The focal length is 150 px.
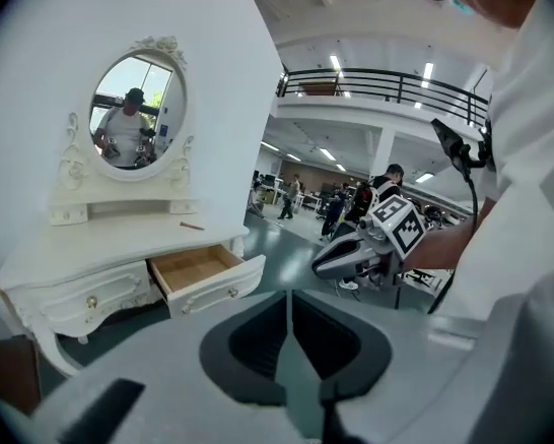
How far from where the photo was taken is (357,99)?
7.147 feet

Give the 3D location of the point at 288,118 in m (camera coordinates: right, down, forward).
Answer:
(0.269, -2.508, 3.273)

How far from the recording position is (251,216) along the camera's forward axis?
12.917ft

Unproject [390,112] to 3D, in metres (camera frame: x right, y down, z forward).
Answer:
(1.900, -1.859, 1.875)

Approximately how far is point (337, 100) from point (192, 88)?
2980 millimetres

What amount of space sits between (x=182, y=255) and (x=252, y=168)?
36.47 inches

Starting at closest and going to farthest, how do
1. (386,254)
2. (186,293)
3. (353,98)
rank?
(386,254) → (186,293) → (353,98)

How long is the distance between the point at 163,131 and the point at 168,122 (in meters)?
0.057

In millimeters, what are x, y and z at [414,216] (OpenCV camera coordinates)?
(205, -7, 181)

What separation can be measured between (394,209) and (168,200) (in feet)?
2.962

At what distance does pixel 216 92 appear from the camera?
2.433 feet

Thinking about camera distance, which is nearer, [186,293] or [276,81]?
[186,293]

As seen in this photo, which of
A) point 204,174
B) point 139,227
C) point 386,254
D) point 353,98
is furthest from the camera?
point 353,98

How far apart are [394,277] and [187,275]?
673 mm

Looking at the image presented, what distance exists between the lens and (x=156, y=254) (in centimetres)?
44.5

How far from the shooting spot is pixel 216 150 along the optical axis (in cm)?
93.3

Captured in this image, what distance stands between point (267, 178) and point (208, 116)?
14.909 ft

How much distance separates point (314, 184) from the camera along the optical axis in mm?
5676

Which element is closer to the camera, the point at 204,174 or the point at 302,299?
the point at 302,299

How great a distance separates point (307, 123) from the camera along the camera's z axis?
132.28 inches

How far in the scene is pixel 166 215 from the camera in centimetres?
69.5

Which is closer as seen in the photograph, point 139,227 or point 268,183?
point 139,227

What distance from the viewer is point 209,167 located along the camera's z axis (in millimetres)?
936
